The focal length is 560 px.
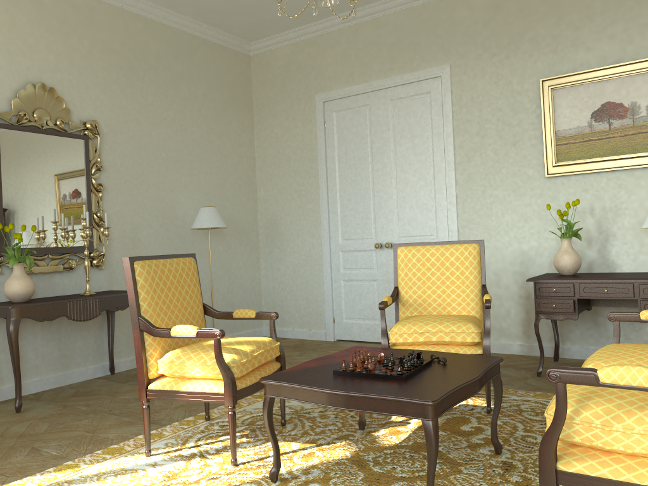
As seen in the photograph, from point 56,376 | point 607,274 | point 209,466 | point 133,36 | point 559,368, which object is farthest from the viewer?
point 133,36

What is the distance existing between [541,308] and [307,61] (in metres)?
3.89

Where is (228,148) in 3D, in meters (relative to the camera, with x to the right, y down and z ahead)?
(-1.13, -1.11, 6.59)

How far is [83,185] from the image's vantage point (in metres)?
4.99

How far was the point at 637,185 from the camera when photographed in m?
4.64

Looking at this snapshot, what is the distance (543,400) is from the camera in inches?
146

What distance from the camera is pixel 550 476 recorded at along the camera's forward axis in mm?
1728

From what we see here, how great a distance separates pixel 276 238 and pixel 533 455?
176 inches

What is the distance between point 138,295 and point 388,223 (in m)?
3.41

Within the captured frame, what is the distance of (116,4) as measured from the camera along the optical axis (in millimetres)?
5394

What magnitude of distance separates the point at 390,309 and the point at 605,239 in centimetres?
219

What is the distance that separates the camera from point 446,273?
4062 millimetres

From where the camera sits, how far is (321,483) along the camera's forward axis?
2.59 metres

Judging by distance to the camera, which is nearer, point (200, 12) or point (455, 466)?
point (455, 466)

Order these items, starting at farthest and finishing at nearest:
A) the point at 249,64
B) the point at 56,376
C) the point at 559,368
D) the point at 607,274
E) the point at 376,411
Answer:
the point at 249,64 → the point at 56,376 → the point at 607,274 → the point at 376,411 → the point at 559,368

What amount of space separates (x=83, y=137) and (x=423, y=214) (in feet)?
10.9

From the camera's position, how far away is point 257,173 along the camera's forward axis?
6975 mm

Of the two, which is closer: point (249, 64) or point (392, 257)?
point (392, 257)

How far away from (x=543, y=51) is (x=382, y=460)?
3946mm

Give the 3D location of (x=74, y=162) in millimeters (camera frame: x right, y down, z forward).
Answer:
(-2188, -709, 4931)

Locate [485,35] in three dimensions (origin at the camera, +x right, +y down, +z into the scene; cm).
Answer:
(153, -196, 532)

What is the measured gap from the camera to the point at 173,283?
130 inches
